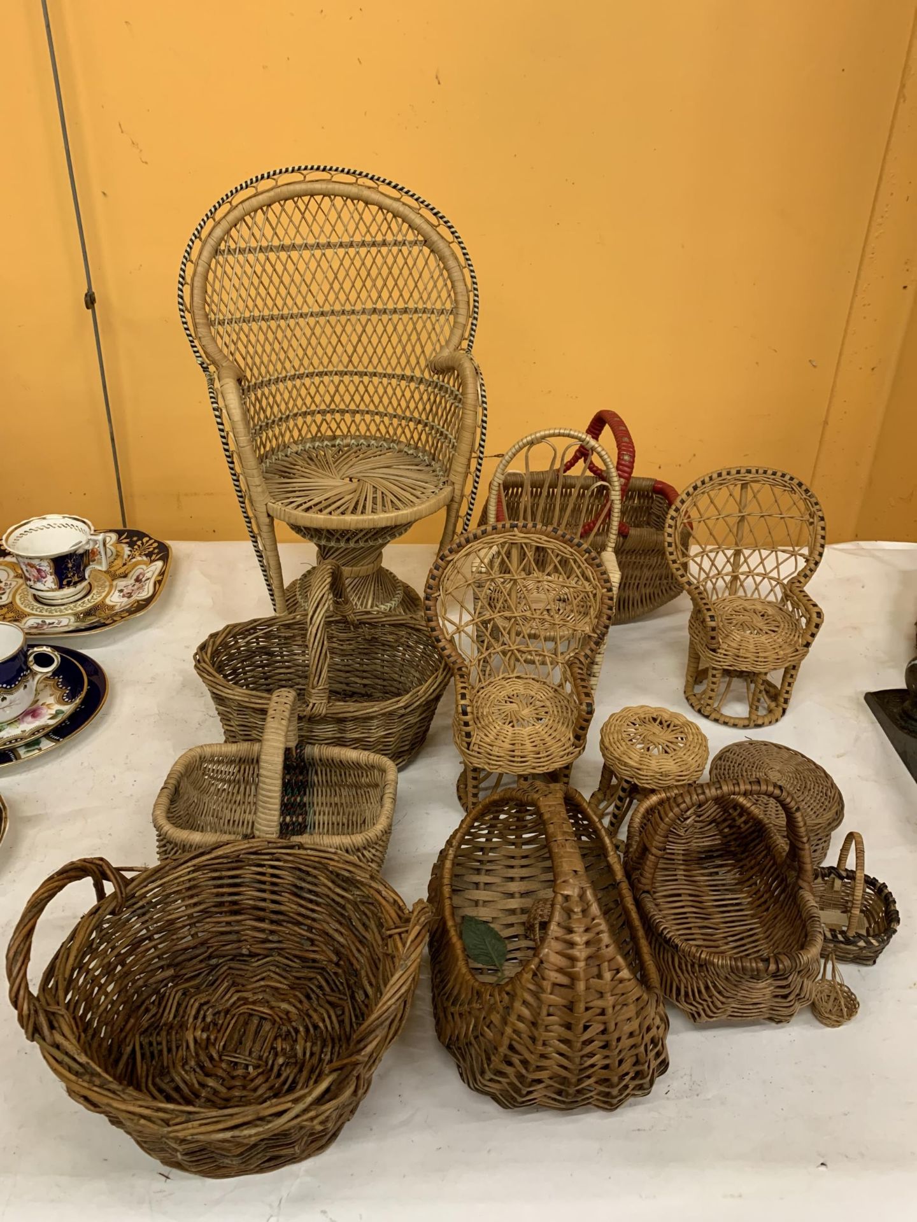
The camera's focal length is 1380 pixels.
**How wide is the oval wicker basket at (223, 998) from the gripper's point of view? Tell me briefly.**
The oval wicker basket at (223, 998) is roughly 27.5 centimetres across.

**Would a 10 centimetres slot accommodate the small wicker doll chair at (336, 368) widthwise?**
No

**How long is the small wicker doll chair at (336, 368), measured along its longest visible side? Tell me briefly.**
The longest side of the small wicker doll chair at (336, 368) is approximately 45.4 centimetres.

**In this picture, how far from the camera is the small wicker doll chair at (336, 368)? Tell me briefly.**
The distance from the camera to the small wicker doll chair at (336, 368) is 144.0 centimetres.

